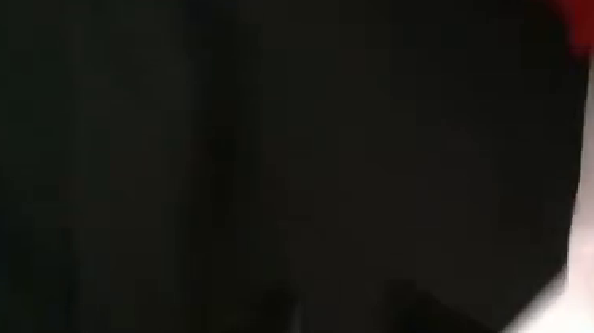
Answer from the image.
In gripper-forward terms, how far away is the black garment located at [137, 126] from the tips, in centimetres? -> 10.9
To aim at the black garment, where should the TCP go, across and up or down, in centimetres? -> left 7.2; up 1.5
